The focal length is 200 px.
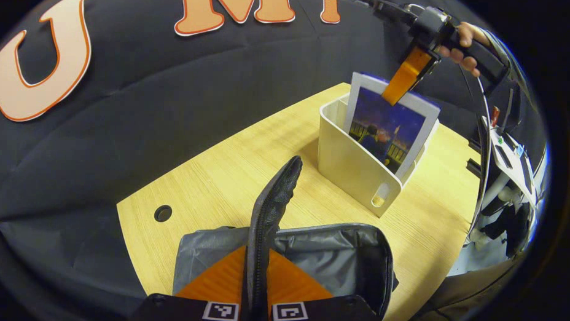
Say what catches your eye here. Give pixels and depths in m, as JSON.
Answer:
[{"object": "book", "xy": [389, 128], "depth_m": 0.332}, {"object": "wooden bench", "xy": [228, 171], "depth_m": 0.530}, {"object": "white bookshelf", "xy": [351, 165], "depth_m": 0.408}, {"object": "schoolbag", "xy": [332, 257], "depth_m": 0.323}]

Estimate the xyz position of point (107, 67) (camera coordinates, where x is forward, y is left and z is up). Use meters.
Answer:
(0.224, 0.334, 0.222)

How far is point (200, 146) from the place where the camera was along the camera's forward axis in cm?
55.8

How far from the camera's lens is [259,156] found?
0.569 meters

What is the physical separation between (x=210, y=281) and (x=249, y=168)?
18.24 inches

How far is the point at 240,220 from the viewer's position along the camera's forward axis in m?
0.421

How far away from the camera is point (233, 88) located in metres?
0.506

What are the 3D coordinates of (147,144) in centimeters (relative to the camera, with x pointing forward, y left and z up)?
(41.5, 35.0, 5.3)

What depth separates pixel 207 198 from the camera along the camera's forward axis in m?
0.462

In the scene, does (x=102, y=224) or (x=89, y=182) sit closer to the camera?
(x=89, y=182)

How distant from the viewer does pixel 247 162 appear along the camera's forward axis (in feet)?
1.816

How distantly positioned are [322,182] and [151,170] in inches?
19.03

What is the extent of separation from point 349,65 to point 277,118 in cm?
55.9

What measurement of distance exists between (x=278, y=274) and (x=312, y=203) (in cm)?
37.0

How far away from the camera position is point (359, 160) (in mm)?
379

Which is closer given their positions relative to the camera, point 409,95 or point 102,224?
point 409,95

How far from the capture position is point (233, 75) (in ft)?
1.556

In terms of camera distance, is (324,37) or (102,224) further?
(324,37)
